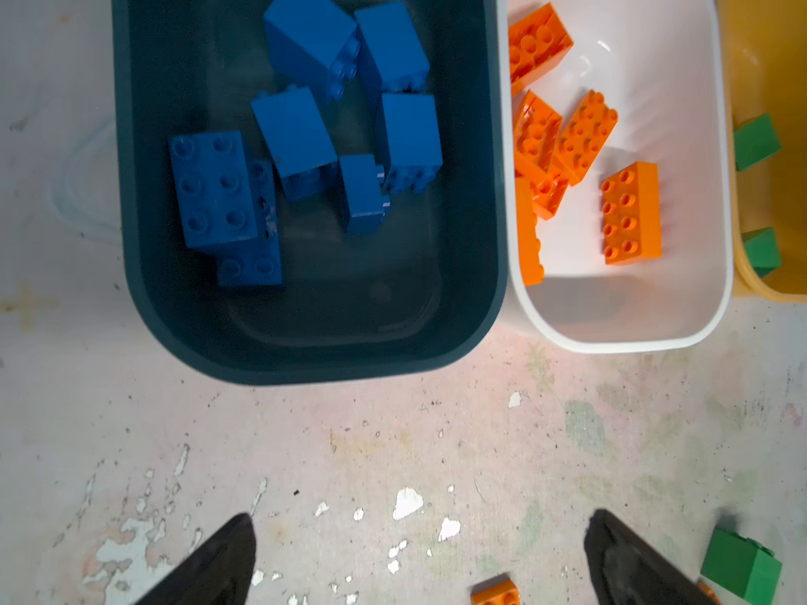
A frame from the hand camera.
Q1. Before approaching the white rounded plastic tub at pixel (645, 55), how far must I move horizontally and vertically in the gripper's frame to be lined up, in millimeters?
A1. You'd move 176 mm right and 145 mm up.

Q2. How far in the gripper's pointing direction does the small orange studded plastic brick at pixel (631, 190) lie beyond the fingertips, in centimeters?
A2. 19.9 cm in the pointing direction.

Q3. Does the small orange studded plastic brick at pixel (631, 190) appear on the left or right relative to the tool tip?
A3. Confirmed: right.

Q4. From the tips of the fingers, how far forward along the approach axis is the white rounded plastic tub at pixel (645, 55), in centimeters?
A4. Approx. 25.4 cm.

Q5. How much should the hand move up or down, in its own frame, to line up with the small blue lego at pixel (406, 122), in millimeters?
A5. The gripper should go 99 mm up.

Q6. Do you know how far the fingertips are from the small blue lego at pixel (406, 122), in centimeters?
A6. roughly 19.1 cm

